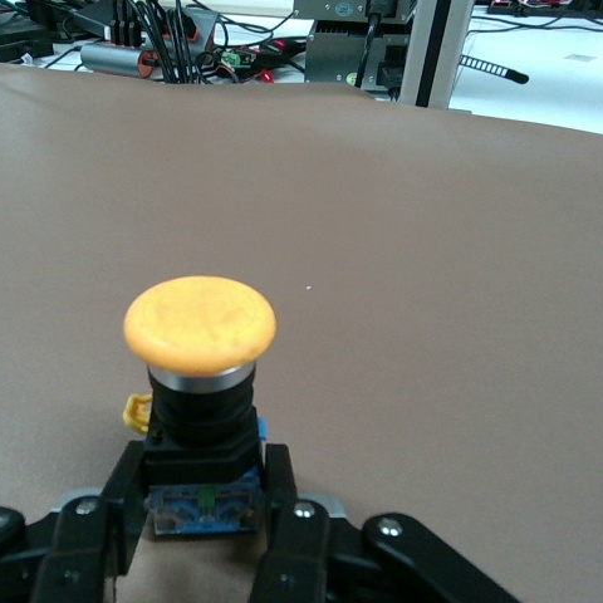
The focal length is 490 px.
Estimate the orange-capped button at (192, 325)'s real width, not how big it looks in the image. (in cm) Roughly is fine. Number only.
4

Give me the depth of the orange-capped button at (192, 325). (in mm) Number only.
119

